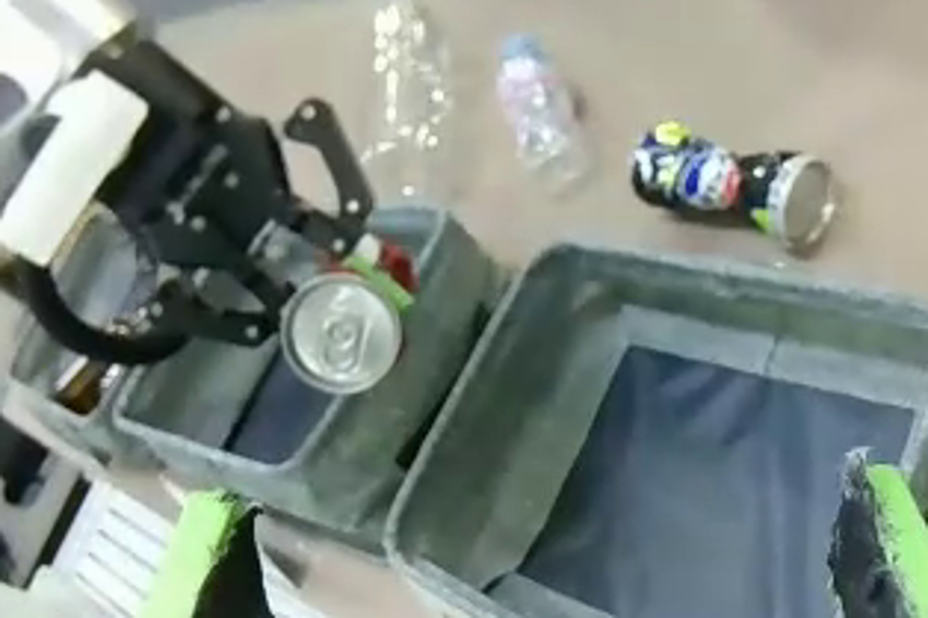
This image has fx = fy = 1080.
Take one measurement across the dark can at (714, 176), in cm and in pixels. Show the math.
Actual span ≈ 13.3 cm
Endpoints: (637, 153), (832, 213)
Apparent span = √((832 − 637)² + (213 − 153)²) = 204 px
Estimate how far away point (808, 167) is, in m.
0.621
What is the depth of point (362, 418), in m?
0.662
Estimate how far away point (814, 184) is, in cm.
62.8
